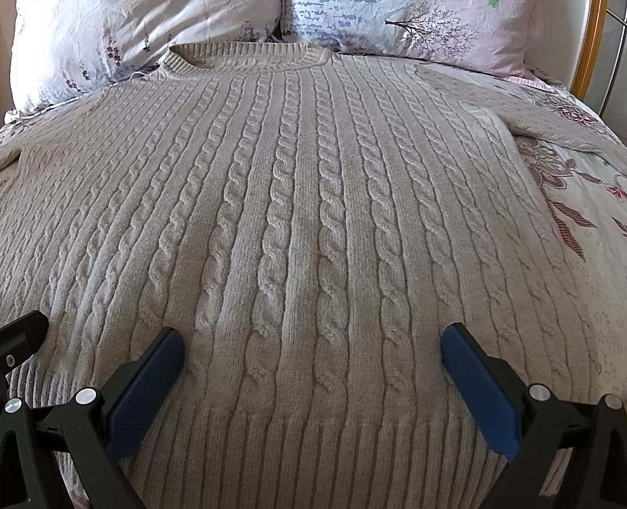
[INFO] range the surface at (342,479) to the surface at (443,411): 4.1 centimetres.
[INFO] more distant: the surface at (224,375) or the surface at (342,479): The surface at (224,375).
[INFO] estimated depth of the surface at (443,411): 9.1 centimetres.
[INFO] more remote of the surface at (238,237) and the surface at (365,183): The surface at (365,183).
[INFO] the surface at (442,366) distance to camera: 10.2 centimetres.
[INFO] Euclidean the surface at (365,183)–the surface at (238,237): 7.5 centimetres.
